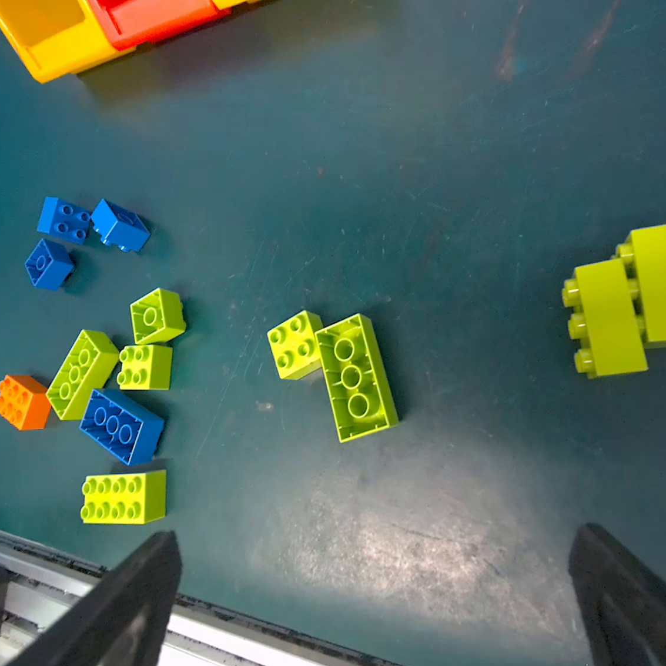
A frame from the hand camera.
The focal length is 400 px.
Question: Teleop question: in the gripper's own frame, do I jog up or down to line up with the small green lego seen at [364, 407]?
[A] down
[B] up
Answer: [A] down

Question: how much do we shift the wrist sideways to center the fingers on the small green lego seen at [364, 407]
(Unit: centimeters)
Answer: Right 0.5 cm.

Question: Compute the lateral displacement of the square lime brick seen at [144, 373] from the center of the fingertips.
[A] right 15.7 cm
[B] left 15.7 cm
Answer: [B] left 15.7 cm

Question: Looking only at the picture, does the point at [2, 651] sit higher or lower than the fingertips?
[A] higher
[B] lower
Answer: [B] lower

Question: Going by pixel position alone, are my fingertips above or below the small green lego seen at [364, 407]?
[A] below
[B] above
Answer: [A] below

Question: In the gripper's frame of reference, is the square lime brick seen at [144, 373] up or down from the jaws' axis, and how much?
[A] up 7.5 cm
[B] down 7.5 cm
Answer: [B] down 7.5 cm

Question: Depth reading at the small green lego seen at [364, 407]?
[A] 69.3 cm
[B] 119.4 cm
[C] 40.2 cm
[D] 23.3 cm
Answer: [D] 23.3 cm

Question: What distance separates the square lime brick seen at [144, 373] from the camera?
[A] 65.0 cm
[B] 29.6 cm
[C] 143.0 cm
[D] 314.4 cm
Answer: [B] 29.6 cm

